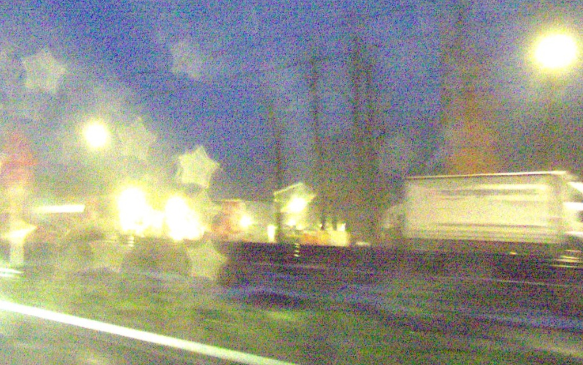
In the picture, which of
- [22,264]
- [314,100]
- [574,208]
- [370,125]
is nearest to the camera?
[22,264]

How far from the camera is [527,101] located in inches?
2039

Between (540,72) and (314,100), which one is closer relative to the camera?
(540,72)

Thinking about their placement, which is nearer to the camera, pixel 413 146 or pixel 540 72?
pixel 413 146

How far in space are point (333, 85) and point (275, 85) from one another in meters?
10.5

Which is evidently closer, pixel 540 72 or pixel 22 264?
pixel 22 264

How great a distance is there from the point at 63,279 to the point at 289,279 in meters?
4.23

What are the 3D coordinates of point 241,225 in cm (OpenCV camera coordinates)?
(-314, 260, 3532)

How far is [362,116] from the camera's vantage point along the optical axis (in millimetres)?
55145

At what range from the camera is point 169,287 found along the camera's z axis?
10.1 m

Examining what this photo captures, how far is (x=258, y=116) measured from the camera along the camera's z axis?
65255 mm

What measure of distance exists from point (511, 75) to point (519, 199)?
74.8ft

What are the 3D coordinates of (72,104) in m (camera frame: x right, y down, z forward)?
(-4.24, -1.48, 10.82)

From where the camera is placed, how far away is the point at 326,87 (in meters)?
56.5

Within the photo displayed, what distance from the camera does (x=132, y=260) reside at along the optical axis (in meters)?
13.4

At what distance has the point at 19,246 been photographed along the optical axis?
575 inches

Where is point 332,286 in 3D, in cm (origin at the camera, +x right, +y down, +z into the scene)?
(66, 168, 968)

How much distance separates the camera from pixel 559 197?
26.8 metres

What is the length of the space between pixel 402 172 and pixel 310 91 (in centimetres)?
3572

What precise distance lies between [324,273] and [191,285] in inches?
96.7

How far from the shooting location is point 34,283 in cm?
983

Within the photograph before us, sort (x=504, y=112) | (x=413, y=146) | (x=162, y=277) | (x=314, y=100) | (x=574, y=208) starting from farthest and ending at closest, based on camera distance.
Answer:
1. (x=314, y=100)
2. (x=413, y=146)
3. (x=574, y=208)
4. (x=162, y=277)
5. (x=504, y=112)

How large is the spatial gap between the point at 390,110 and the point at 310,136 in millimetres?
8755
